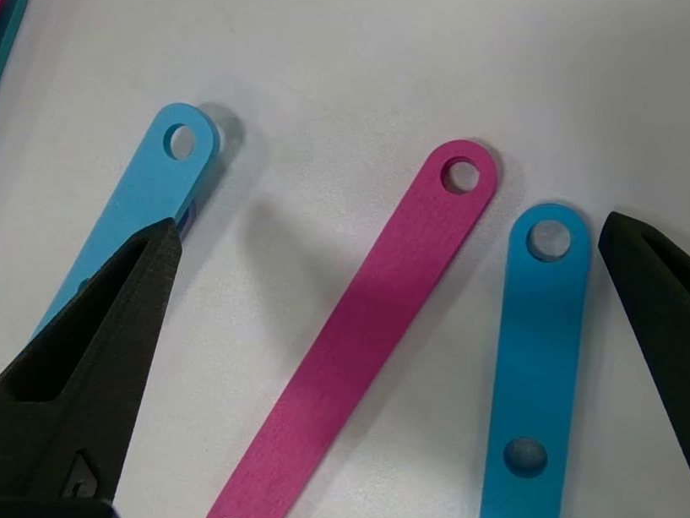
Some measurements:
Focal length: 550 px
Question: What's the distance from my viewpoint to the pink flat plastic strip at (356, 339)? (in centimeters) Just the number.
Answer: 13.7

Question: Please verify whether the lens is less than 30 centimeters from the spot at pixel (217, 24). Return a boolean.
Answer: true

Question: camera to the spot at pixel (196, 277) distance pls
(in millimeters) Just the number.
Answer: 157

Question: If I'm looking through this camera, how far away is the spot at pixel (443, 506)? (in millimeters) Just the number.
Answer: 138

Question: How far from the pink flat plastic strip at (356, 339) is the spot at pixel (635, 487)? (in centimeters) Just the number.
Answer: 7.3

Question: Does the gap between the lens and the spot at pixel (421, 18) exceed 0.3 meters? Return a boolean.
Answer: false

